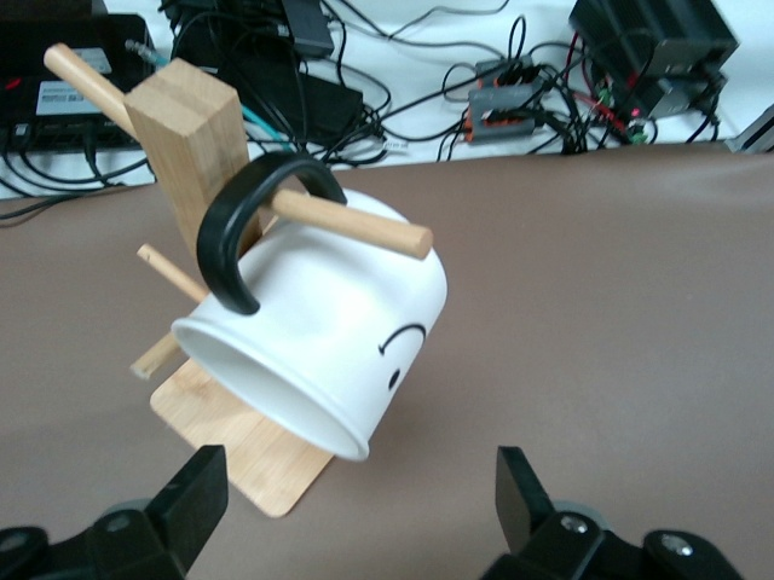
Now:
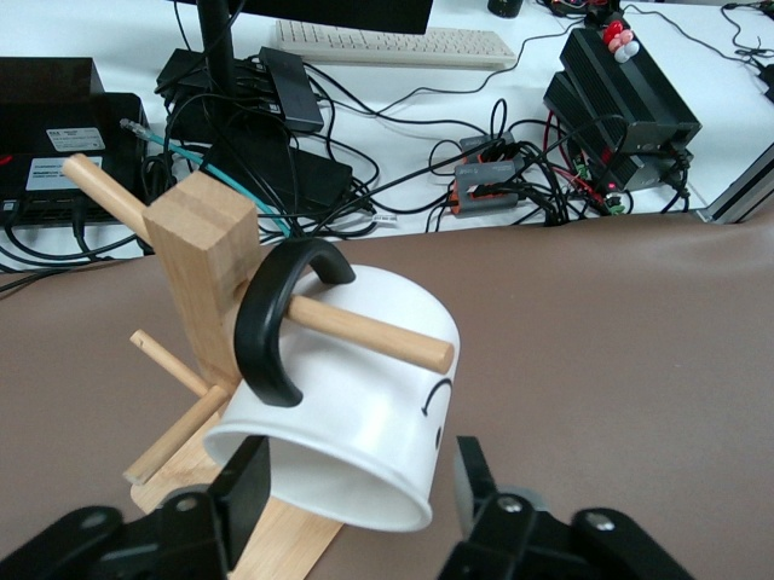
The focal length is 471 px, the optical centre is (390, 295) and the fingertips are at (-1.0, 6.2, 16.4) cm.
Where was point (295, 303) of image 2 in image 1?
[279, 195]
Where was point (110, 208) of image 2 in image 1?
[96, 101]
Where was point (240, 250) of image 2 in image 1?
[224, 142]
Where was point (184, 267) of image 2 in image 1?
[169, 157]
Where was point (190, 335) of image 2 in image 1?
[185, 236]
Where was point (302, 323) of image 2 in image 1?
[286, 215]
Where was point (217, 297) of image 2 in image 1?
[204, 190]
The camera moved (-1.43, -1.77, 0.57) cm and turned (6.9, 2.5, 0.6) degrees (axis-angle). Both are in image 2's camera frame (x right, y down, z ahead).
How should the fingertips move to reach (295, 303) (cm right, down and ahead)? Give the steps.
In image 1: (279, 195)
Lens distortion: small
With the camera's turn undone = (279, 195) rotated by (-6.9, -2.5, -0.6) degrees = (259, 254)
Shift in y = 254 − 303 = -49 px
Pixels from centre = 254 − 295 = -41 px
Depth = (focal length × move down − pixels from centre × move ahead) ÷ shift = (471 × (-1.77) − (-41) × 0.57) ÷ (-49) = (-833.67 − (-23.37)) ÷ (-49) = -810.3 ÷ (-49) = 16.5 cm
Right of the camera = (x − centre x) × depth ÷ focal length = (295 − 390) × 16.5 ÷ 471 = -3.3 cm
Down from the camera = (y − centre y) × depth ÷ focal length = (303 − 295) × 16.5 ÷ 471 = 0.3 cm
Offset = (right, down, depth) − fingertips = (-3.3, 0.3, 16.5) − (-1.0, 6.2, 16.4) = (-2.3, -5.9, 0.1) cm
Would closing now pinch that exact spot? no
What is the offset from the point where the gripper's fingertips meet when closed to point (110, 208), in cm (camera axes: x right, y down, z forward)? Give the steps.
In image 1: (96, 101)
Lens distortion: small
With the camera's turn undone = (96, 101) rotated by (-6.9, -2.5, -0.6) degrees = (78, 163)
Shift in y = 163 − 208 = -45 px
Pixels from centre = 163 − 295 = -132 px
Depth = (focal length × move down − pixels from centre × move ahead) ÷ shift = (471 × (-1.77) − (-132) × 0.57) ÷ (-45) = (-833.67 − (-75.24)) ÷ (-45) = -758.43 ÷ (-45) = 16.9 cm
Right of the camera ≈ -10.2 cm
Down from the camera ≈ -3.2 cm
Offset = (right, down, depth) − fingertips = (-10.2, -3.2, 16.9) − (-1.0, 6.2, 16.4) = (-9.2, -9.4, 0.5) cm
Would closing now pinch that exact spot? no
